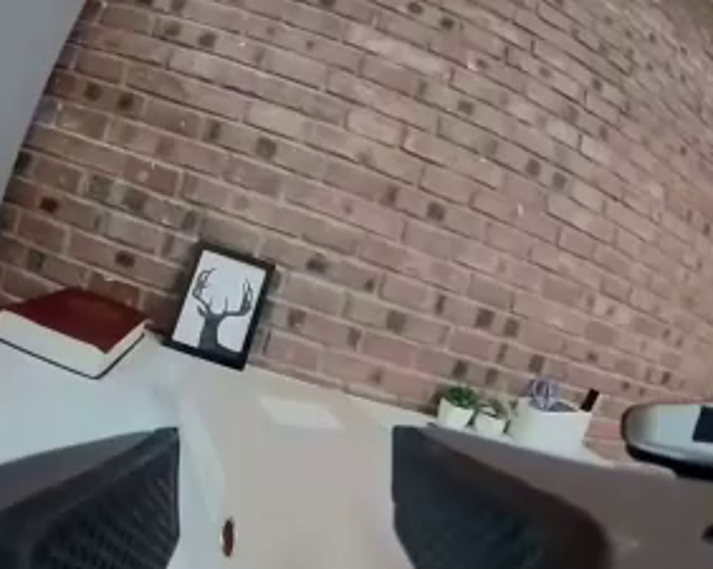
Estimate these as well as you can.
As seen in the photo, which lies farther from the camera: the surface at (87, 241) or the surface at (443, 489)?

surface at (87, 241)

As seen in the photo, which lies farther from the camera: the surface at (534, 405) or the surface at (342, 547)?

surface at (534, 405)

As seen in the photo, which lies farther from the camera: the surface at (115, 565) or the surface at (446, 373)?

surface at (446, 373)

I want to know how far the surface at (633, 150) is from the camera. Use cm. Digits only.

91.6

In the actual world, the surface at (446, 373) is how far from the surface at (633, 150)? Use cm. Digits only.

78.8

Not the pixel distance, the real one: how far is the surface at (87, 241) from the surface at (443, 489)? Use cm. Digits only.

76.6

